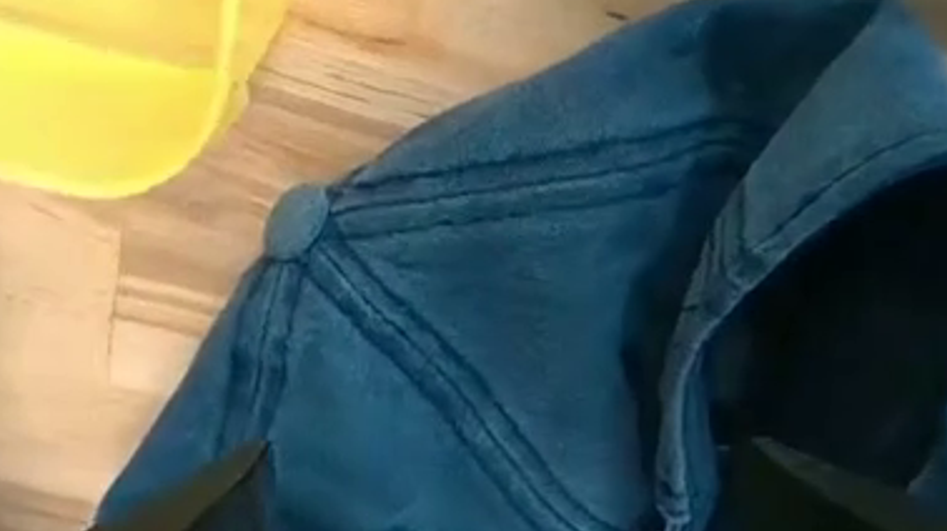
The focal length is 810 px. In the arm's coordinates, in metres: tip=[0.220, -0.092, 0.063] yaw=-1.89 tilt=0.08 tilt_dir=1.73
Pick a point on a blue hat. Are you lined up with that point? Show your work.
Blue hat: pixel (579, 409)
Where the gripper would land: (513, 320)
Offset right in the picture ~ 0.014 m
Offset up in the picture ~ -0.018 m
Picture right, in the arm's axes = (cos(yaw), sin(yaw)) = (cos(-1.89), sin(-1.89)) = (-0.314, -0.949)
Picture up, in the arm's axes = (-sin(yaw), cos(yaw)) = (0.949, -0.314)
Move = offset right * picture right + offset up * picture up = 0.014 * (-0.314, -0.949) + (-0.018) * (0.949, -0.314) = (-0.021, -0.008) m
Target = tip + move = (0.220, -0.092) + (-0.021, -0.008) = (0.199, -0.100) m
Length of the move = sqrt((-0.021)**2 + (-0.008)**2) = 0.022 m
Lined up (within 0.02 m)? 0.022 >= 0.02, so no
